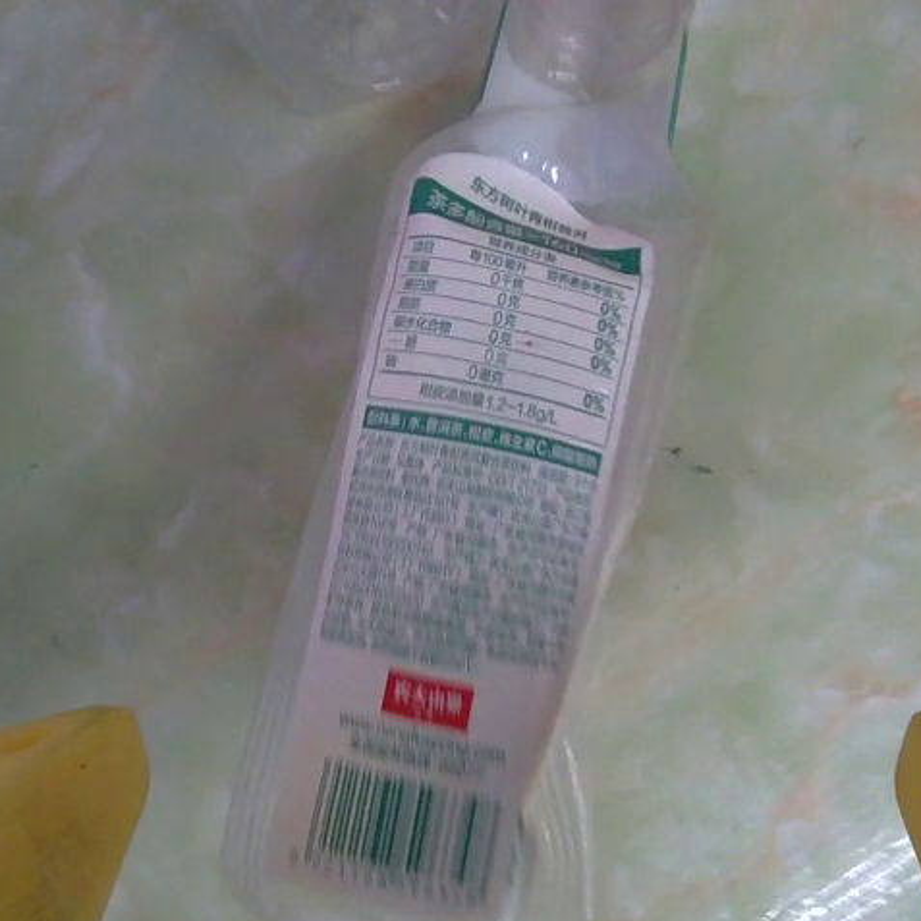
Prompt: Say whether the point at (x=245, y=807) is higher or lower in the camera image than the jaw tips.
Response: lower

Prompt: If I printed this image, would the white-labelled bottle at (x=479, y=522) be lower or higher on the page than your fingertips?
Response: higher

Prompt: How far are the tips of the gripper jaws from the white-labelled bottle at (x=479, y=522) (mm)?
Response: around 25 mm

